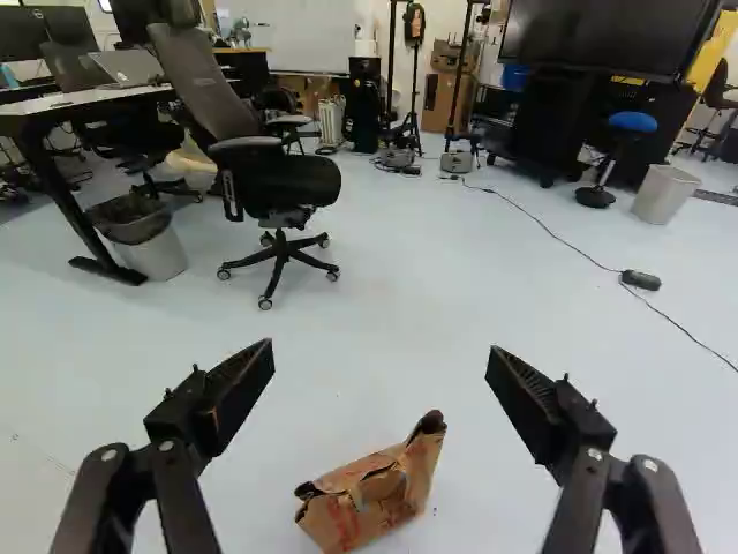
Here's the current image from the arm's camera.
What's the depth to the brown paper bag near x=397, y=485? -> It's 25.0 in away.
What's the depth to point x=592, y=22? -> It's 83.3 in away.
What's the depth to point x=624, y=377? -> It's 44.7 in away.
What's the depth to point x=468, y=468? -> It's 34.9 in away.
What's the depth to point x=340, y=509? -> It's 23.5 in away.
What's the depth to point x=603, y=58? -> It's 85.0 in away.
